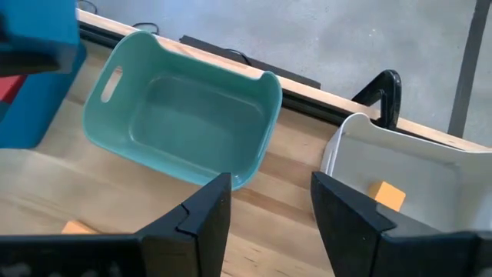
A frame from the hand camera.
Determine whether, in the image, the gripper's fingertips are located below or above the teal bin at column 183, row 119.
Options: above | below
below
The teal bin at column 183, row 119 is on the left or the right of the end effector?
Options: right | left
left
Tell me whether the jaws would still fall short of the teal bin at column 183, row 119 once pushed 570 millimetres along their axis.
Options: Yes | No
No
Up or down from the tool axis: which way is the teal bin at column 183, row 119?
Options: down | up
down
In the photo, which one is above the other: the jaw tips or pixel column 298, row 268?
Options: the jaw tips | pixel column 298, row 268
the jaw tips
